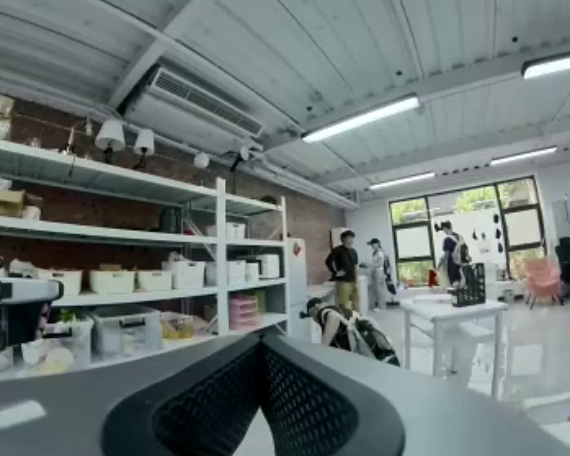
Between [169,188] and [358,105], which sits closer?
[169,188]

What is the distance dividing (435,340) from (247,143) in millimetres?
2685

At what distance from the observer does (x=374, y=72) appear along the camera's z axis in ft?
6.844

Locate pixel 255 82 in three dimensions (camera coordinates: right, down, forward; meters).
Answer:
(-0.268, -1.404, 2.149)

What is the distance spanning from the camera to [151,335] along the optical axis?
1.491m

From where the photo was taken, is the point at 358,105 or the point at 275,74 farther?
the point at 358,105

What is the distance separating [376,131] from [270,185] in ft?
6.042

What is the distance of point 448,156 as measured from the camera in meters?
3.607

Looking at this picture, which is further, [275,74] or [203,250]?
[203,250]

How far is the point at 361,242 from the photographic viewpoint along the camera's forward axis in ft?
19.755

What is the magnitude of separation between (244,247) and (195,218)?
2.429 feet

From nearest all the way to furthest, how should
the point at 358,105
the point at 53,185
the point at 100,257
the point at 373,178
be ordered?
the point at 53,185, the point at 100,257, the point at 358,105, the point at 373,178

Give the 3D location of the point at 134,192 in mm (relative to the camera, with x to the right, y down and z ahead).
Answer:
(-1317, -308, 1929)

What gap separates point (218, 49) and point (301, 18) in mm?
714

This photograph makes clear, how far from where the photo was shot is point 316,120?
9.378 feet

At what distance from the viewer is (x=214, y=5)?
128.0 centimetres

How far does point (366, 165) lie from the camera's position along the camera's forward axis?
14.492ft

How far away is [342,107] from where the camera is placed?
2.646m

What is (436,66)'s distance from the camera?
1.924 m

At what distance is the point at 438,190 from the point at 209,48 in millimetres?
5262

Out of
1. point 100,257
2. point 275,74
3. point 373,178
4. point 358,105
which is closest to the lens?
point 100,257

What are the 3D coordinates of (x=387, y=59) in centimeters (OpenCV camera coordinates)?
(96.4, -151.2, 190.3)

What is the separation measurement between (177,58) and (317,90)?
4.605ft
